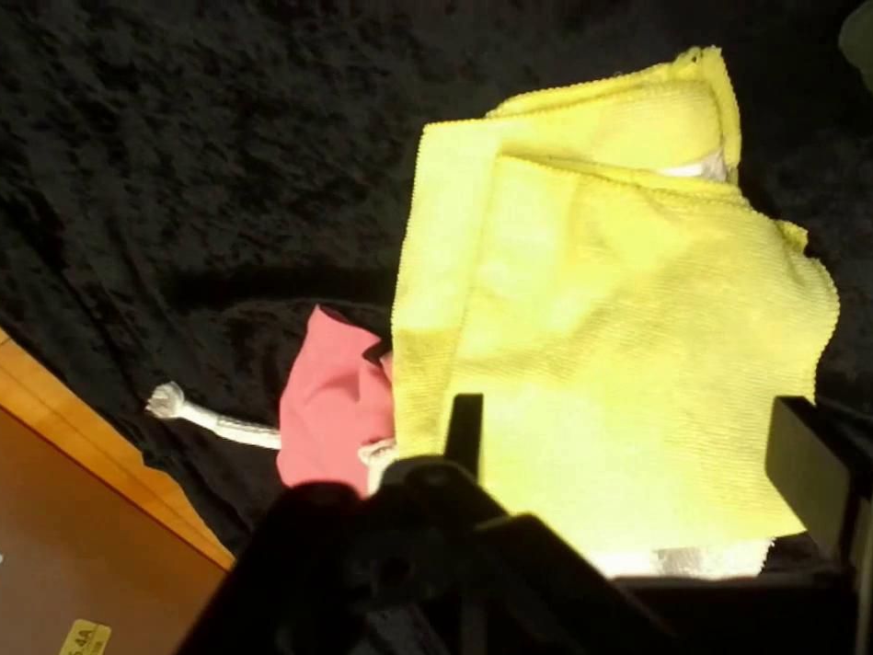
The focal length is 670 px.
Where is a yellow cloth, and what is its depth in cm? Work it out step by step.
Pixel: (613, 304)
Endpoints: (399, 267), (830, 337)
Apparent span = √((830 − 399)² + (337 − 267)²) = 437 px
True span ≈ 18.9 cm
Depth = focal length × true span ÷ apparent span = 670 × 18.9 ÷ 437 = 29.0 cm
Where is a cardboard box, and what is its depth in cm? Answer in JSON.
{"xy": [51, 516], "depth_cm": 47.8}
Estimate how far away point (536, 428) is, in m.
0.274
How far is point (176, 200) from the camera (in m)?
0.347
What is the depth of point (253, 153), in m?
0.322
